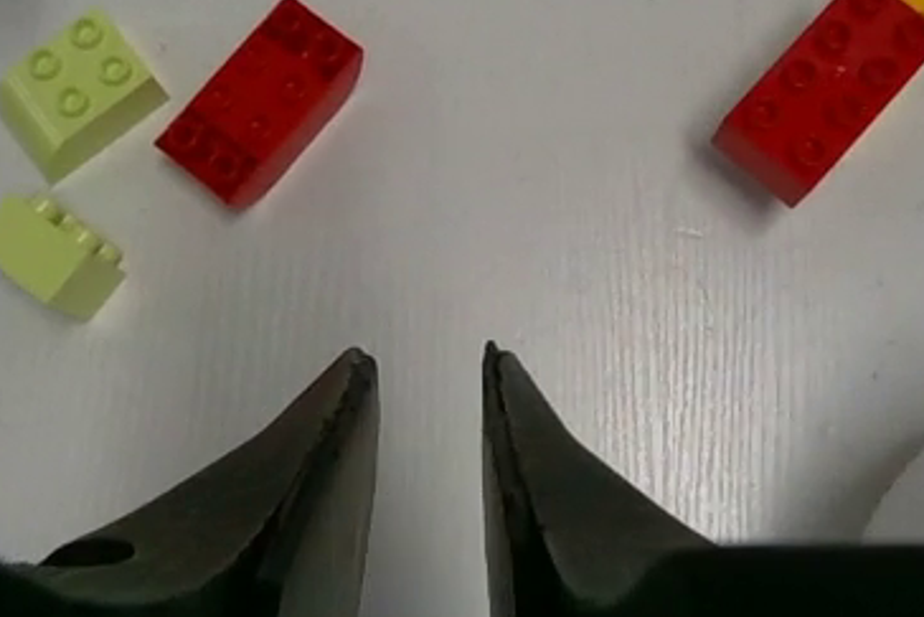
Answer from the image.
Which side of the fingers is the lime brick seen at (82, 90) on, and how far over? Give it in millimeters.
114 millimeters left.
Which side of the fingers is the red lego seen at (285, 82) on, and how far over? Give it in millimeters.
51 millimeters left.
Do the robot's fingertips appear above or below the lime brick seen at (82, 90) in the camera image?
In the camera image, the robot's fingertips are below the lime brick seen at (82, 90).
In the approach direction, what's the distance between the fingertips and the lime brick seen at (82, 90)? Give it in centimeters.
Something like 15.1 centimeters.
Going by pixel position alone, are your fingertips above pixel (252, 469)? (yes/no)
Yes.
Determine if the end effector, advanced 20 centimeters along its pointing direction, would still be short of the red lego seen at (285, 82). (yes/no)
No
